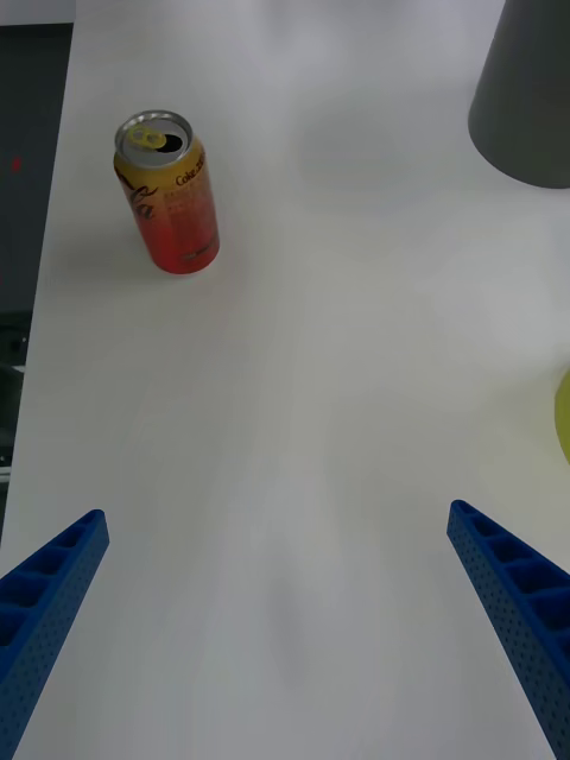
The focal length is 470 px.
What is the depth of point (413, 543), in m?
0.345
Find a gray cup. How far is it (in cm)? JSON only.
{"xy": [527, 96], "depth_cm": 40.8}
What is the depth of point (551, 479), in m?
0.363
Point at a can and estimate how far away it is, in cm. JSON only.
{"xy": [170, 196], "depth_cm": 33.0}
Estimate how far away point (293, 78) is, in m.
0.527
